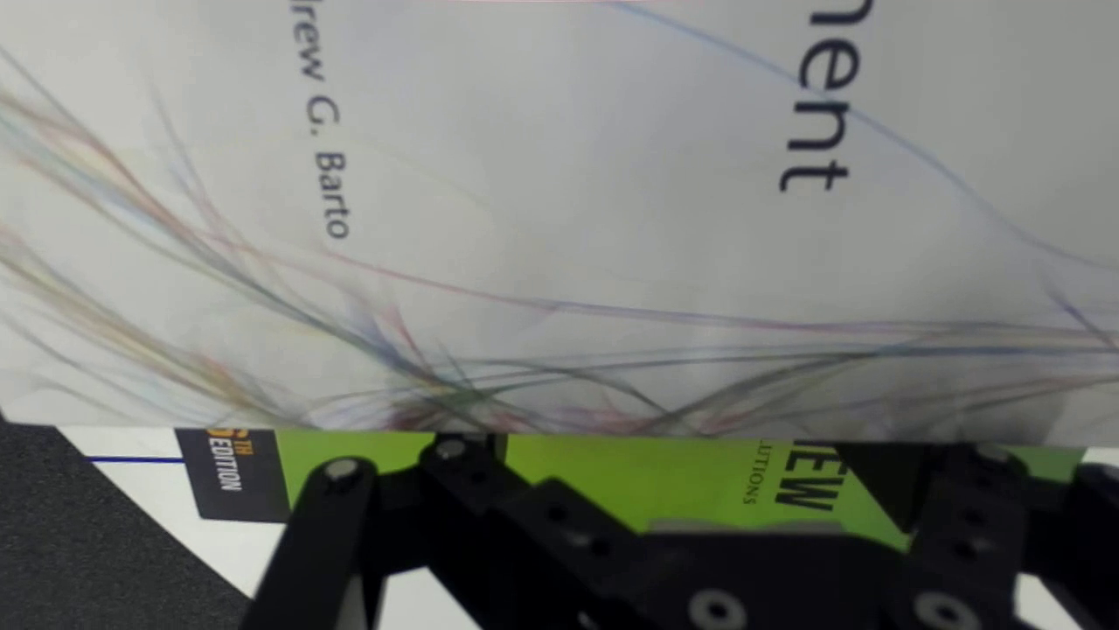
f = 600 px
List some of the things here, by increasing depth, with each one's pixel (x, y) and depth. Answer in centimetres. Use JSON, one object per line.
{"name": "white paper sheet", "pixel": [816, 219], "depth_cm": 9.8}
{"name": "green book", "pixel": [647, 484], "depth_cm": 17.7}

